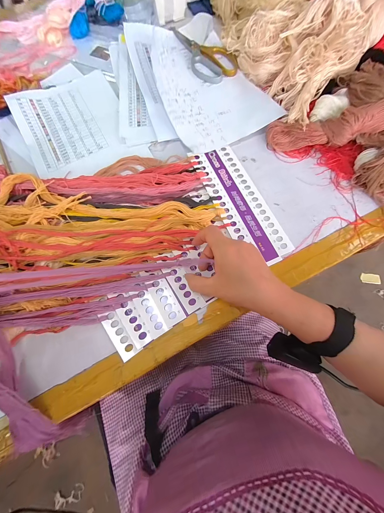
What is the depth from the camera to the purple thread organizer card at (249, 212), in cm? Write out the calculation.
Opposite edges: (202, 153), (273, 264)
Real size parallel to the image plane ≈ 22.6 cm
Apparent size = sqrt((273 - 202)^2 + (264 - 153)^2) = 132 px
Focal length ≈ 210 px
Distance = focal length * real size / apparent size = 210 * 22.6 / 132 = 36.0 cm
